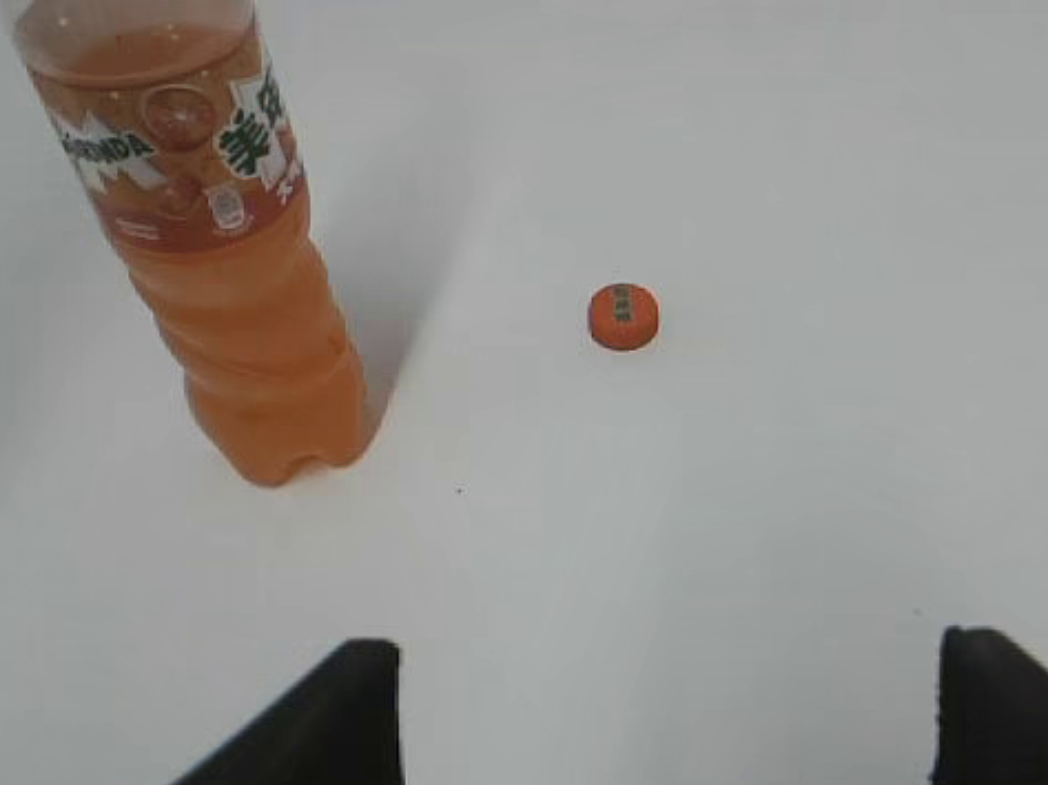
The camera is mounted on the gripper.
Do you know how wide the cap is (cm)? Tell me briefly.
roughly 3 cm
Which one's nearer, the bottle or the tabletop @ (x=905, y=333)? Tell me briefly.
Should be the bottle.
